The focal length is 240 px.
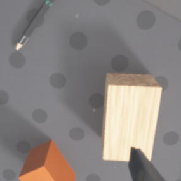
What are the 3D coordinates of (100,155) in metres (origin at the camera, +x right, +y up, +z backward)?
(0.011, -0.078, -0.282)

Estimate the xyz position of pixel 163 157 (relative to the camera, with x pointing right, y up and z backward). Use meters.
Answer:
(0.085, -0.078, -0.281)

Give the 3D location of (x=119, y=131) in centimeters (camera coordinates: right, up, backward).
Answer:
(2.7, -3.9, -22.5)

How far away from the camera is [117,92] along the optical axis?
0.21 meters

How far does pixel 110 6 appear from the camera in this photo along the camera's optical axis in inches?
8.80

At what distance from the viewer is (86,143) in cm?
27.6

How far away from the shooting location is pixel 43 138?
27.4 cm

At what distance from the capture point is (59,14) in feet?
0.74

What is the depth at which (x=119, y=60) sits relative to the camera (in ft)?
0.79

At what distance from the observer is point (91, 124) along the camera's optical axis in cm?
26.7

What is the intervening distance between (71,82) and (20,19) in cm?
8.2

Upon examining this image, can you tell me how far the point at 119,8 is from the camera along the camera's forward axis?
224mm

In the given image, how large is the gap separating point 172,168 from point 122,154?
88mm

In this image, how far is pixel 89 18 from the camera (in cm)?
22.7

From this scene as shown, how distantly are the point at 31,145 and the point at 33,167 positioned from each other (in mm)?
44
